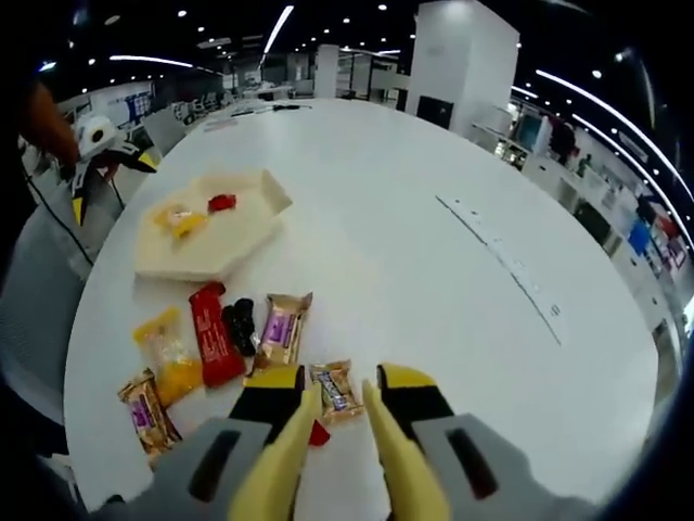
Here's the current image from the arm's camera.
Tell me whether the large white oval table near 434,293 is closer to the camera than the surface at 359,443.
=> No.
